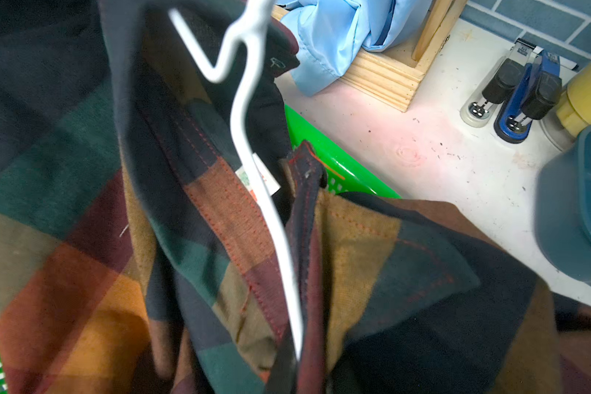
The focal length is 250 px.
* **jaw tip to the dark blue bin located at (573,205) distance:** 288 mm
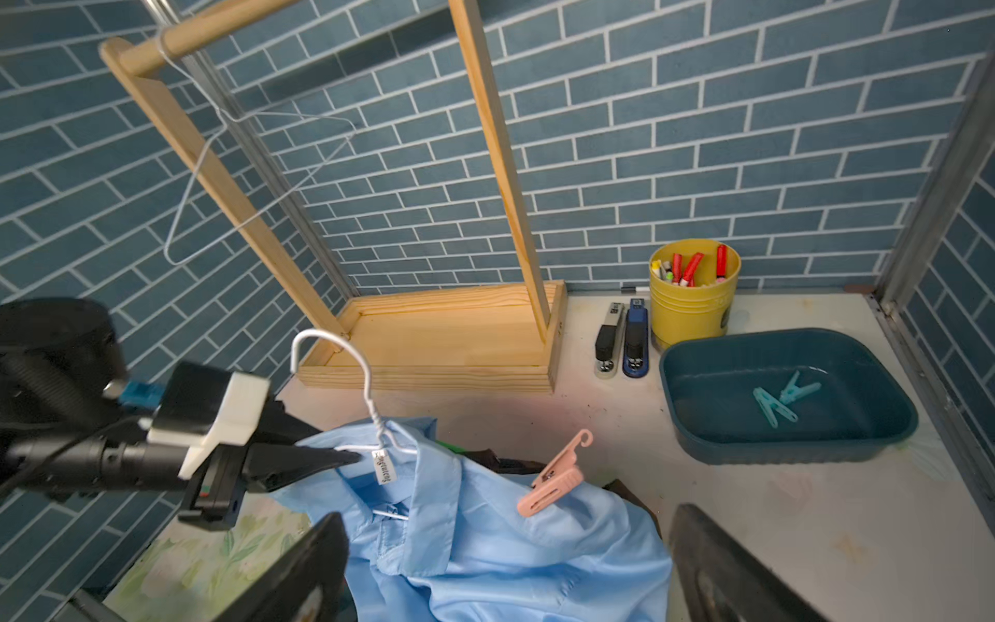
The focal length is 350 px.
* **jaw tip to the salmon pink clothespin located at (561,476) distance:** 178 mm
